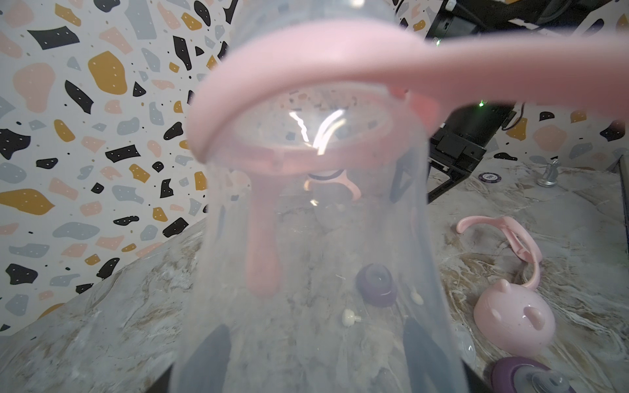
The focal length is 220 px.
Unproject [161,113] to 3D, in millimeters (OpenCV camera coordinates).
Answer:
(-328, -188, 481)

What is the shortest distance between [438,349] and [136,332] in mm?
446

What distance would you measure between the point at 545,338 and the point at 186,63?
28.39 inches

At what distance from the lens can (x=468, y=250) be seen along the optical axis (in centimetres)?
36.6

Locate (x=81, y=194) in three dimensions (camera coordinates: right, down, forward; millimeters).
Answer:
(-442, -20, 423)

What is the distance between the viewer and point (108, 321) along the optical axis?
0.374 m

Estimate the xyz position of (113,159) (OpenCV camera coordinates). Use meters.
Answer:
(-0.400, -0.087, 0.443)

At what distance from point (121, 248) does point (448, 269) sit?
65.7cm

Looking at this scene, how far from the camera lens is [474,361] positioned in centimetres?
24.8

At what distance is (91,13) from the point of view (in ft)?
1.228

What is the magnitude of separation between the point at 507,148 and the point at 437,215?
0.329 m

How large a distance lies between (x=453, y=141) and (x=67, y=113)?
0.613m

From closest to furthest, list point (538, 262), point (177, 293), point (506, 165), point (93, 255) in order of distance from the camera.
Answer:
1. point (538, 262)
2. point (177, 293)
3. point (93, 255)
4. point (506, 165)

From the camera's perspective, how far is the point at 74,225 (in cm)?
42.6

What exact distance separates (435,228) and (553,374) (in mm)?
241

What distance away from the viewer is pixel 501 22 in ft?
0.732

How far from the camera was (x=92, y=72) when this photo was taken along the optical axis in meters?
0.392

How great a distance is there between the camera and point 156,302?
1.281ft

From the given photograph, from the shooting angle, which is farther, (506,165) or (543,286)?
(506,165)

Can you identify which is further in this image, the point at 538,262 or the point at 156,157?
the point at 156,157

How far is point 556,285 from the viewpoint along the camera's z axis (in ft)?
0.976

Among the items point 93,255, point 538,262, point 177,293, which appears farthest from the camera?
point 93,255

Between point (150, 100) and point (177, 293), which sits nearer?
point (177, 293)
